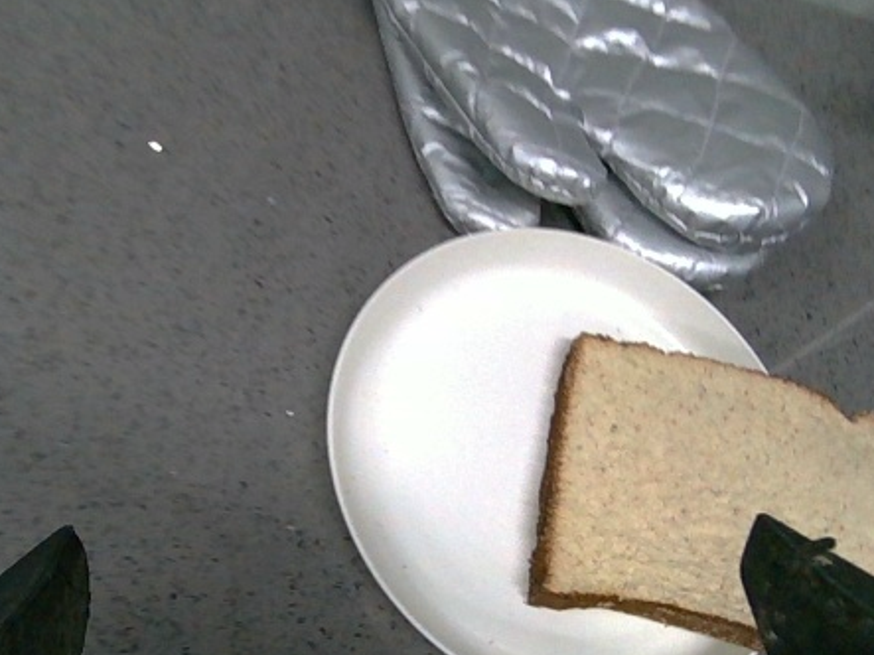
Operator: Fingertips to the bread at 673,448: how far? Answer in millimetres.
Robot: From the end effector fingertips to the bread at 673,448 it is 219 mm.
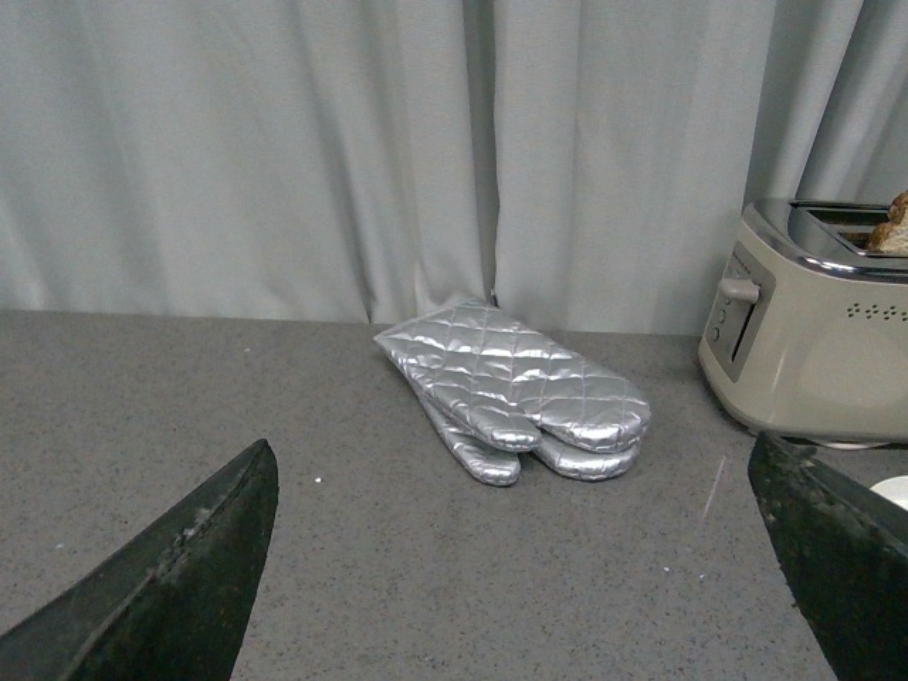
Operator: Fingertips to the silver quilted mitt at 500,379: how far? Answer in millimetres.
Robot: From the end effector fingertips to the silver quilted mitt at 500,379 it is 443 mm.
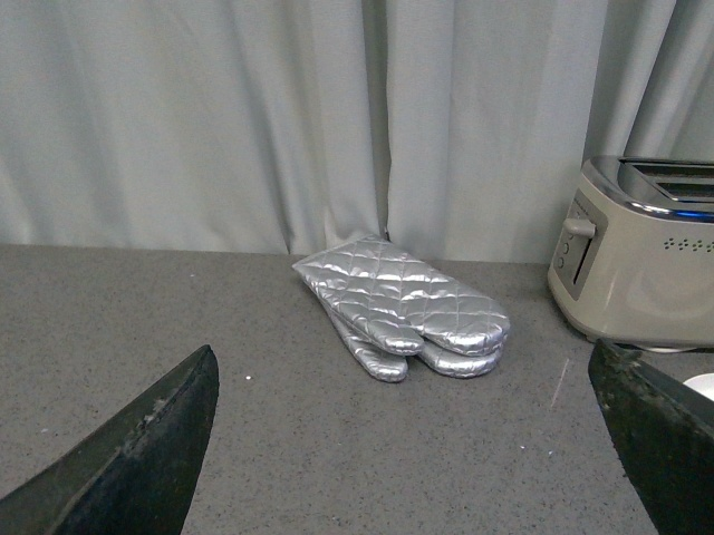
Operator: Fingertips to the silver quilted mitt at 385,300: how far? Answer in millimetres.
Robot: From the end effector fingertips to the silver quilted mitt at 385,300 it is 437 mm.
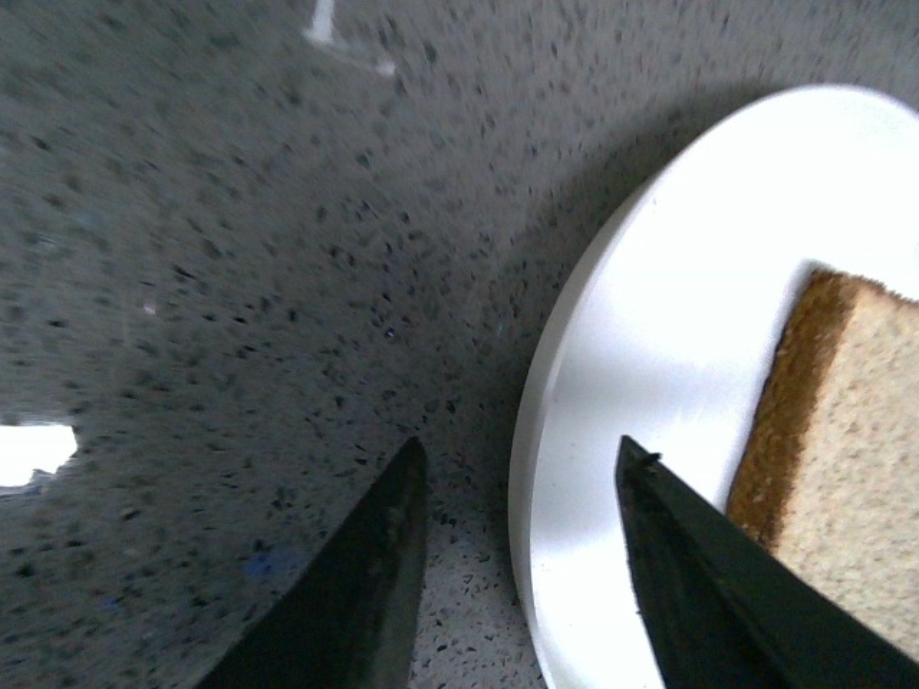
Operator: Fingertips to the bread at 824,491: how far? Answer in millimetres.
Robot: From the end effector fingertips to the bread at 824,491 it is 92 mm.
